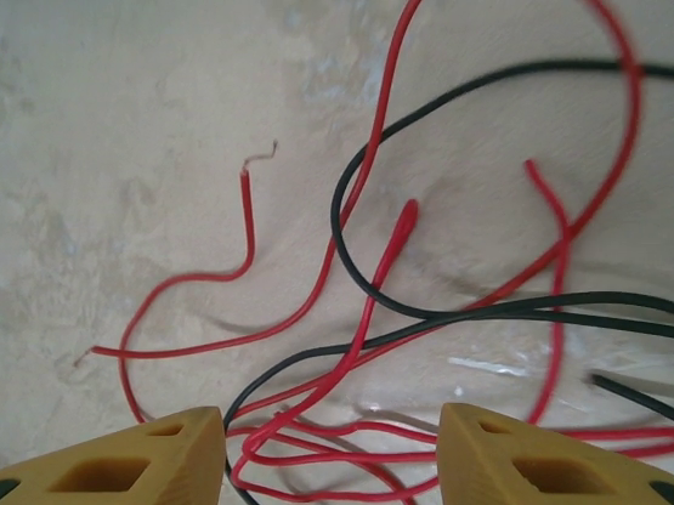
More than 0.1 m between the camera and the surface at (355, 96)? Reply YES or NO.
YES.
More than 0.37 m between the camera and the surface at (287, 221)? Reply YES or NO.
NO.
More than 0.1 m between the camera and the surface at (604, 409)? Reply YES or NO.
YES.
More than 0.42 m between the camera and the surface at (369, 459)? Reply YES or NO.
NO.
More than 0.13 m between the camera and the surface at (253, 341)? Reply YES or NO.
YES.
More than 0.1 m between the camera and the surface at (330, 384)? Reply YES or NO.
YES.
